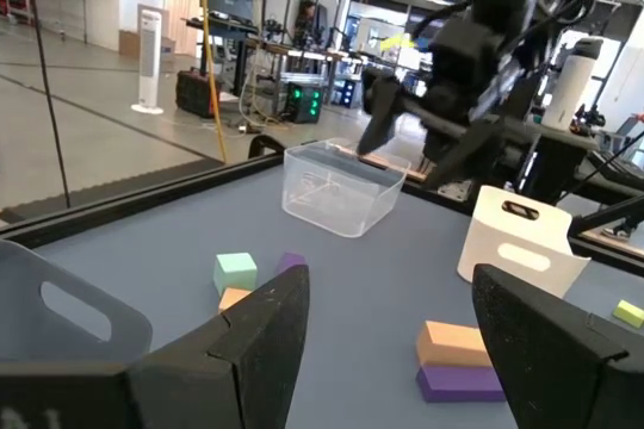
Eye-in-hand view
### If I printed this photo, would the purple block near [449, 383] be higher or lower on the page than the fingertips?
lower

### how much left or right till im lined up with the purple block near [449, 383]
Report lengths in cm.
6.2 cm right

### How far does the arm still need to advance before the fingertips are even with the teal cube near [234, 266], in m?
0.213 m

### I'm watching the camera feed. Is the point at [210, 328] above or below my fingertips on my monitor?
below

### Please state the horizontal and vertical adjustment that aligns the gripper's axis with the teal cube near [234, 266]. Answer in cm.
11.9 cm left / 10.3 cm down

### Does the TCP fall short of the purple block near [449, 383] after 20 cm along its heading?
no

